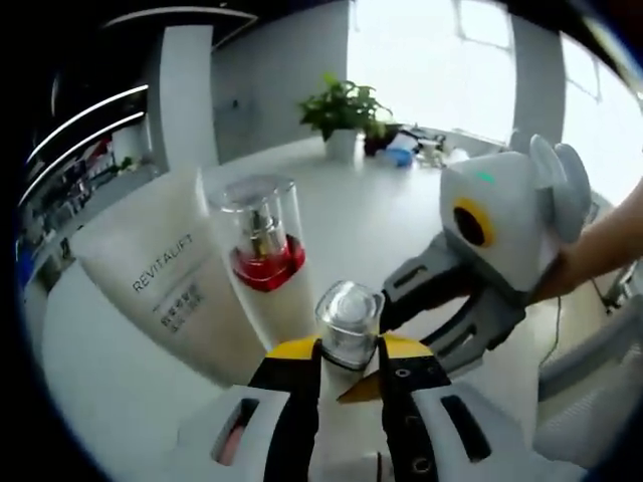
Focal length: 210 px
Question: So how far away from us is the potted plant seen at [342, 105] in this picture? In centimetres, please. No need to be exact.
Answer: ~69 centimetres.

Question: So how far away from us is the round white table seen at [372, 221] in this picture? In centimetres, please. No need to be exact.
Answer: ~40 centimetres.

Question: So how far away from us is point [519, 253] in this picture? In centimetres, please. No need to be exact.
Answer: ~7 centimetres.

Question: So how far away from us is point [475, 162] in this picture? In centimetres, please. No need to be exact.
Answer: ~8 centimetres.

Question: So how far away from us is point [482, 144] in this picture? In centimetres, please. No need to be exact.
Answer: ~150 centimetres.

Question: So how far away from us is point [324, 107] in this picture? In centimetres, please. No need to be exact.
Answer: ~70 centimetres.

